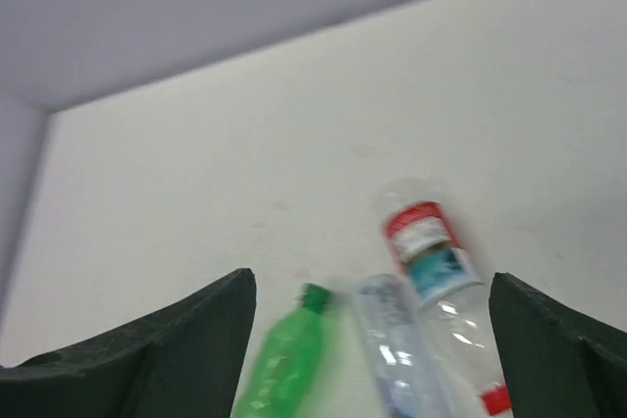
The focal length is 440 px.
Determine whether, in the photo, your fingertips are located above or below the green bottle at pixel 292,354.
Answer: The fingertips appear above the green bottle at pixel 292,354 in the photo.
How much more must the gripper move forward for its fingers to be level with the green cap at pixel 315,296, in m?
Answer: 0.147 m from the fingertips.
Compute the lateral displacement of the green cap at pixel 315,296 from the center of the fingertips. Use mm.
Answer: Close to 61 mm to the left.
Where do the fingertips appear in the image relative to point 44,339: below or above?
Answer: In the image, the fingertips are above point 44,339.
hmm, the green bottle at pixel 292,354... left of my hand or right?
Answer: Left, judging by the image.
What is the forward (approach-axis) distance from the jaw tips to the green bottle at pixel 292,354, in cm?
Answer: 9.1 cm in the pointing direction.
